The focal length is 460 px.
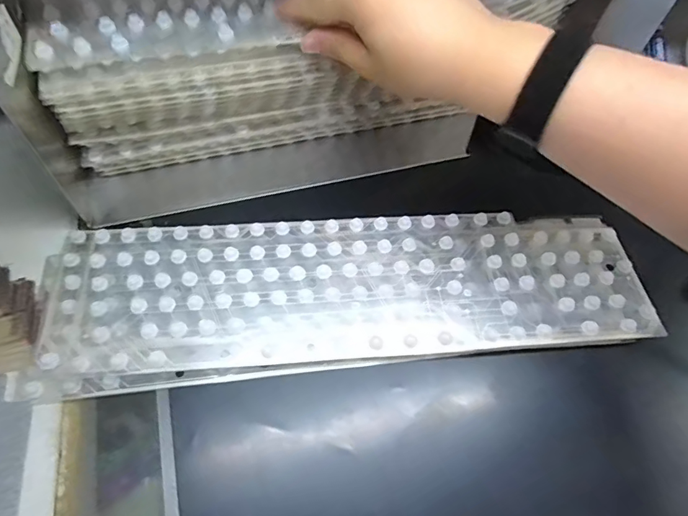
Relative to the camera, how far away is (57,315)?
306 mm

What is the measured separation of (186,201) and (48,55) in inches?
6.46

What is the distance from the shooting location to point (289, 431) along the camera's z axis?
27.7 cm

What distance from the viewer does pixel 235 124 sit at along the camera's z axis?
1.232ft

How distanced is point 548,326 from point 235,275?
0.732ft

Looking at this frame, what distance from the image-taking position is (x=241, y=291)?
320mm

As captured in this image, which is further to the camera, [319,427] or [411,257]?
[411,257]

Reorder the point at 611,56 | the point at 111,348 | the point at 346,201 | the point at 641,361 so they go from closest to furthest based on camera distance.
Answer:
1. the point at 611,56
2. the point at 111,348
3. the point at 641,361
4. the point at 346,201

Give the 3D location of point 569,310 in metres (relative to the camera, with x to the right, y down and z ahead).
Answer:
(0.161, 0.037, 0.333)

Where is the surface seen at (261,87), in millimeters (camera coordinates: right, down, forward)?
(-64, -130, 349)

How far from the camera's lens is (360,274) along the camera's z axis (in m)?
0.33

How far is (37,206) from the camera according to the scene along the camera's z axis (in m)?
0.37

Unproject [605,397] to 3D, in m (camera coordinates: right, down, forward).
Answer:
(0.173, 0.093, 0.311)

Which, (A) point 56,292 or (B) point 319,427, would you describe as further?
(A) point 56,292

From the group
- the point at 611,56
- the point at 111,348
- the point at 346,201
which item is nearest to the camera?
the point at 611,56

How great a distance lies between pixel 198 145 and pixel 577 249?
1.038 ft

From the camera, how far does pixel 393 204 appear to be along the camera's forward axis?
1.565ft

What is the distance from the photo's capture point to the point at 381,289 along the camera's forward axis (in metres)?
0.33

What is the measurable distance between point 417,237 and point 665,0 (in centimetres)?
37.8

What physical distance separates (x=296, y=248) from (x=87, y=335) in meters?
0.15

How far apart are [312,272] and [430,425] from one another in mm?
129

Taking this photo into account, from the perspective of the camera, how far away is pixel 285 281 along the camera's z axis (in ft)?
1.07

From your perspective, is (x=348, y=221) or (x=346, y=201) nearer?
(x=348, y=221)
